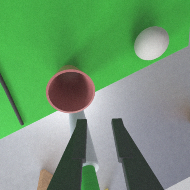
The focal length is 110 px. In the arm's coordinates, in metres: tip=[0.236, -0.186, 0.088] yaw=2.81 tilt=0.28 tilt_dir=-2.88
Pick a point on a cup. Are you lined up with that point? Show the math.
Cup: at (70, 90)
Going straight down, the gripper lands at: (79, 76)
Offset right in the picture ≈ -0.022 m
Offset up in the picture ≈ -0.022 m
Picture right, in the arm's axes = (cos(yaw), sin(yaw)) = (cos(2.81), sin(2.81)) = (-0.946, 0.326)
Picture up, in the arm's axes = (-sin(yaw), cos(yaw)) = (-0.326, -0.946)
Move = offset right · picture right + offset up · picture up = -0.022 · (-0.946, 0.326) + (-0.022) · (-0.326, -0.946) = (0.028, 0.014) m
Target = tip + move = (0.236, -0.186) + (0.028, 0.014) = (0.264, -0.172) m
Distance to move = √(0.028² + 0.014²) = 0.031 m
Lined up (within 0.02 m)? 0.031 ≥ 0.02, so no
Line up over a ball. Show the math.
Ball: at (151, 43)
Going straight down, the gripper lands at: (79, 76)
Offset right in the picture ≈ 0.117 m
Offset up in the picture ≈ 0.058 m
Picture right, in the arm's axes = (cos(yaw), sin(yaw)) = (cos(2.81), sin(2.81)) = (-0.946, 0.326)
Picture up, in the arm's axes = (-sin(yaw), cos(yaw)) = (-0.326, -0.946)
Move = offset right · picture right + offset up · picture up = 0.117 · (-0.946, 0.326) + 0.058 · (-0.326, -0.946) = (-0.130, -0.017) m
Target = tip + move = (0.236, -0.186) + (-0.130, -0.017) = (0.106, -0.203) m
Distance to move = √((-0.130)² + (-0.017)²) = 0.131 m
Lined up before the move (within 0.02 m)? 0.131 ≥ 0.02, so no
